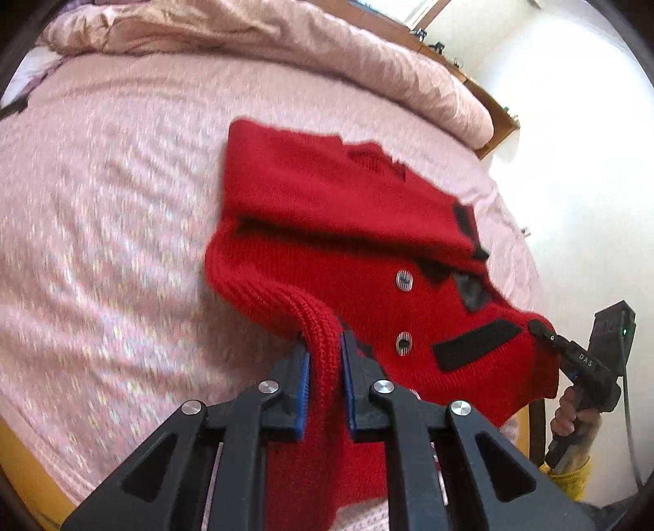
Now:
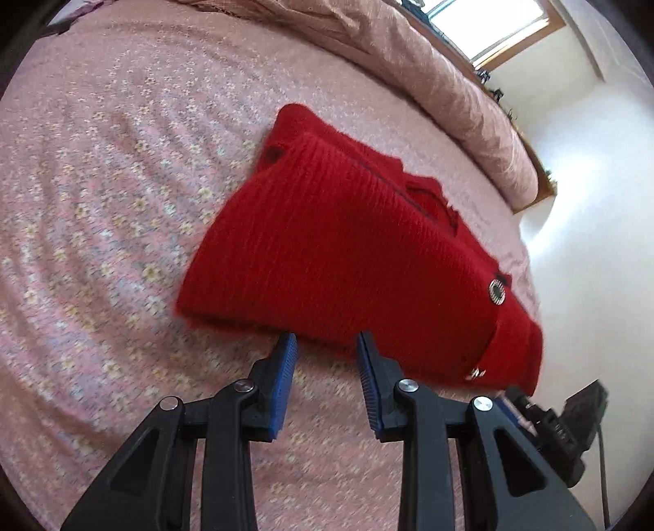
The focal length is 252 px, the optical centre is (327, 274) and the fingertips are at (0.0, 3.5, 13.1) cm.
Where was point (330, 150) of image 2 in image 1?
[278, 147]
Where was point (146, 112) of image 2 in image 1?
[130, 154]
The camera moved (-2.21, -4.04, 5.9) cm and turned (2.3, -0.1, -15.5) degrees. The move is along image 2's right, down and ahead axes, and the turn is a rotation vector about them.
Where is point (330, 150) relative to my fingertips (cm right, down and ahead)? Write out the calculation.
Same point in image 1: (278, 147)
Lens distortion: too large to triangulate
Depth ≈ 13.8 cm
Right of the camera ≈ 0.2 cm
Down from the camera ≈ -7.5 cm
From the fingertips = (right, down, depth) − fingertips = (0.2, -7.5, 13.8) − (0.0, 3.5, 13.1) = (0.2, -11.0, 0.7) cm
Would closing now pinch that exact spot? no
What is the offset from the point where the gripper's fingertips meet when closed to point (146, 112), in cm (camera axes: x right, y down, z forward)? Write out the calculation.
Same point in image 1: (130, 154)
Lens distortion: significant, but it mostly cancels in the depth
Without the rotation = (130, 154) rotated by (-2.3, 0.1, 15.5) degrees = (172, 120)
Shift in x = 172 − 146 = 26 px
Pixels from centre = 172 − 327 = -155 px
Depth = (focal length × move right − pixels from centre × move ahead) / shift = (252 × (-2.21) − (-155) × 5.9) / 26 = (-556.92 − (-914.5)) / 26 = 357.58 / 26 = 13.8 cm
Right of the camera ≈ -15.3 cm
Down from the camera ≈ -13.9 cm
From the fingertips = (right, down, depth) − fingertips = (-15.3, -13.9, 13.8) − (0.0, 3.5, 13.1) = (-15.3, -17.4, 0.7) cm
Would closing now pinch that exact spot? no
